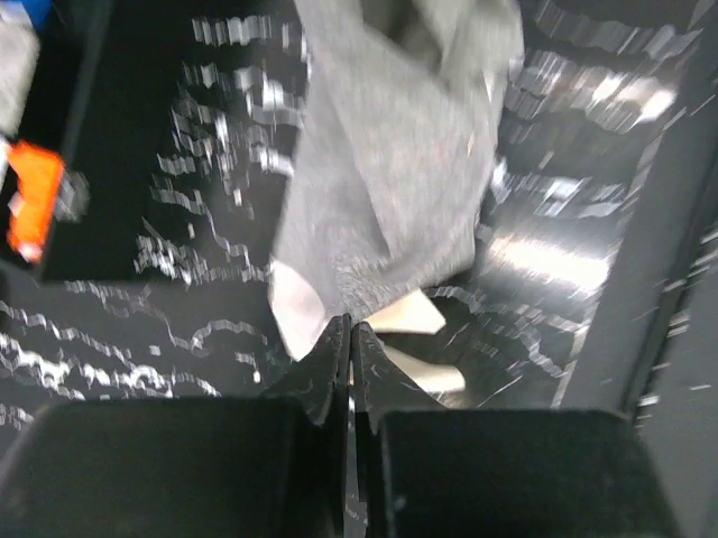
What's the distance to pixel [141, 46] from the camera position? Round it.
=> Pixel [141, 46] sits about 12 inches away.
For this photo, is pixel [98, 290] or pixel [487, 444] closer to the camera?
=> Pixel [487, 444], it seems.
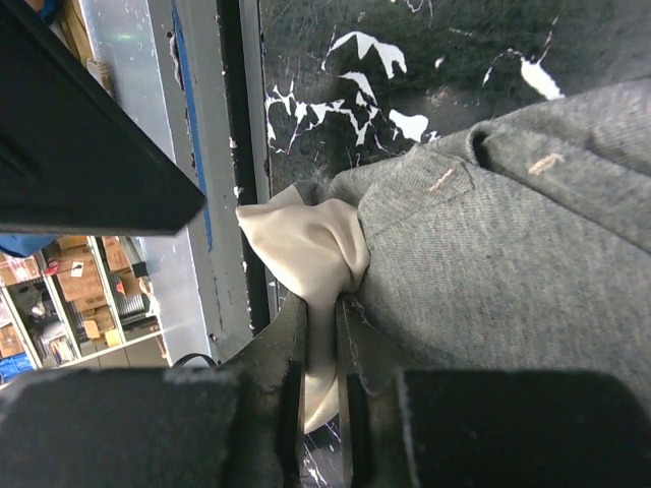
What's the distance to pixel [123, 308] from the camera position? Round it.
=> Pixel [123, 308] sits about 116 inches away.
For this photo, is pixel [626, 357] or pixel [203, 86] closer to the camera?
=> Pixel [626, 357], it seems.
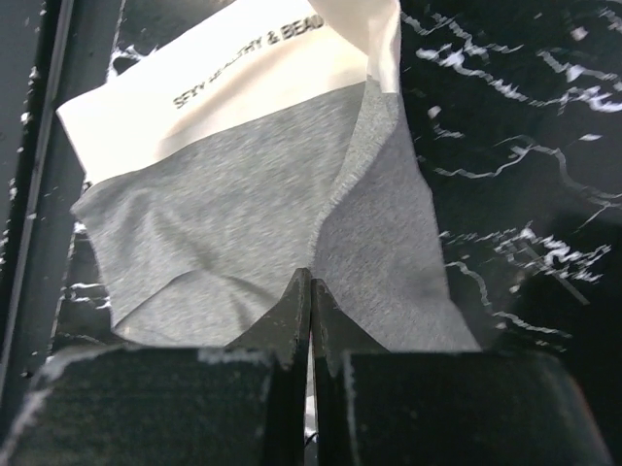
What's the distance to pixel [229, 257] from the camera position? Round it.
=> Pixel [229, 257] sits about 10 inches away.
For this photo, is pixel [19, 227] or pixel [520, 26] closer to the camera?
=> Pixel [520, 26], it seems.
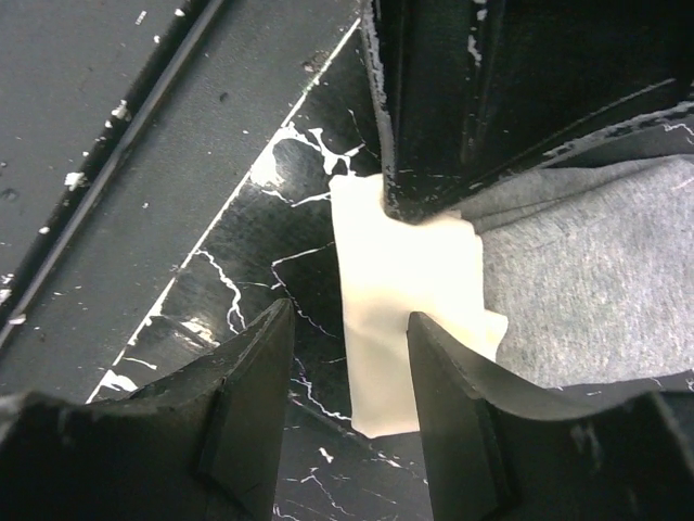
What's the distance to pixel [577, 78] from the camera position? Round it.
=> Pixel [577, 78] sits about 3 inches away.
